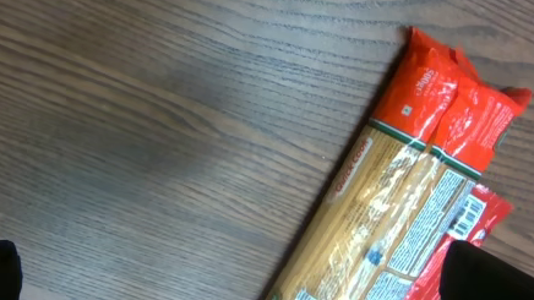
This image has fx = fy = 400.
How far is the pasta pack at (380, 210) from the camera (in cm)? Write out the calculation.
Actual span ~ 8.3 cm
Opposite edges: (332, 183), (439, 243)
Span in pixels = sqrt((439 - 332)**2 + (243 - 183)**2) = 123 px
Distance from the camera = focal length * actual span / span in pixels = 400 * 8.3 / 123 = 27.0 cm
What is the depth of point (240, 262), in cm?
28.9
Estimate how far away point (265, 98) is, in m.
0.265
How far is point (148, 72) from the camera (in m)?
0.254
